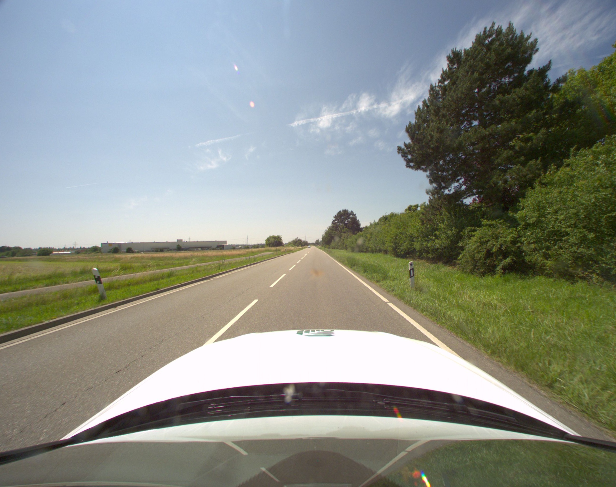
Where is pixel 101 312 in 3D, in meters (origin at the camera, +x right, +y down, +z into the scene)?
(-5.68, 1.87, 6.21)

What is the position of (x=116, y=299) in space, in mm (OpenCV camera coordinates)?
(-5993, 1737, 7062)

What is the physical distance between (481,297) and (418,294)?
147 centimetres

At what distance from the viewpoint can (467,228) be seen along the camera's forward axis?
1043 centimetres

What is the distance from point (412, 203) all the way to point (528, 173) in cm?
2000

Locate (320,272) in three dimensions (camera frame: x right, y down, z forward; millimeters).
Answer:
(441, 1664, 12797)

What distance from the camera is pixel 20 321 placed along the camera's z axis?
16.4 feet

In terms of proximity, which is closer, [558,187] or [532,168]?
[558,187]

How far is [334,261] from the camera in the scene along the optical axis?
21.1 metres

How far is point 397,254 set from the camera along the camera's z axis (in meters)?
20.3

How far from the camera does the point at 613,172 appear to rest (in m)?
5.74

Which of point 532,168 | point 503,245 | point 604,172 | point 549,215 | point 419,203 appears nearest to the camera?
point 604,172

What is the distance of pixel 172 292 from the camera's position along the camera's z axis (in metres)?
8.95

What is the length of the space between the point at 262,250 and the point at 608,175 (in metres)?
67.0

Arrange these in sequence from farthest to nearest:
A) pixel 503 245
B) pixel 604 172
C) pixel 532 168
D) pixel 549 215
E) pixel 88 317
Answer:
pixel 532 168 > pixel 503 245 > pixel 549 215 > pixel 604 172 > pixel 88 317

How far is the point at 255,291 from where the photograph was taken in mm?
7944

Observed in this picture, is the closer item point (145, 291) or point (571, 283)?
point (571, 283)

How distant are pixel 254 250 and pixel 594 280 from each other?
5467 centimetres

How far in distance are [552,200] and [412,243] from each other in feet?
31.3

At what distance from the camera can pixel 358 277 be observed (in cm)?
1052

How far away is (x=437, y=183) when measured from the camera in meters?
16.8

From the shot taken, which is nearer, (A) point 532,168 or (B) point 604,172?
(B) point 604,172

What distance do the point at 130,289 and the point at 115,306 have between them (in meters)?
2.20
